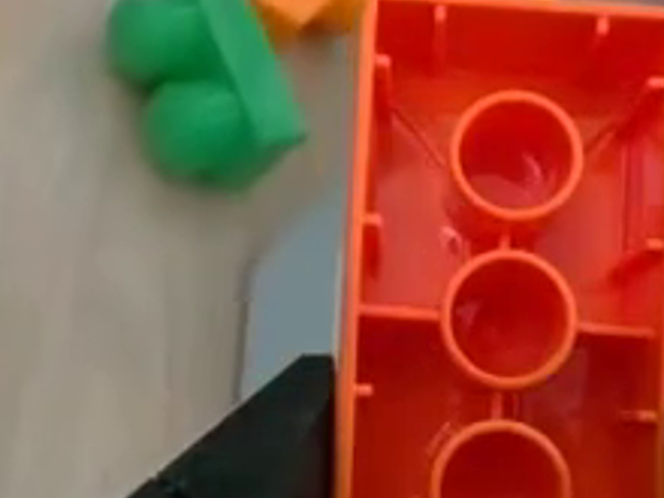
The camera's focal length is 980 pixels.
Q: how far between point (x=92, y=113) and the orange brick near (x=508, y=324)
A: 21.4 cm
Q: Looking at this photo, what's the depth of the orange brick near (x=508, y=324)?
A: 9.8 cm
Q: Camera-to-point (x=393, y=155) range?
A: 10.4 cm
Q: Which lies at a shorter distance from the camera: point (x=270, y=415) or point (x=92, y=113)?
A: Point (x=270, y=415)
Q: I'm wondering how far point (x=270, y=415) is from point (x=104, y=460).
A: 16.8 cm
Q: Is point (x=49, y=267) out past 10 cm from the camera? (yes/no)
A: Yes
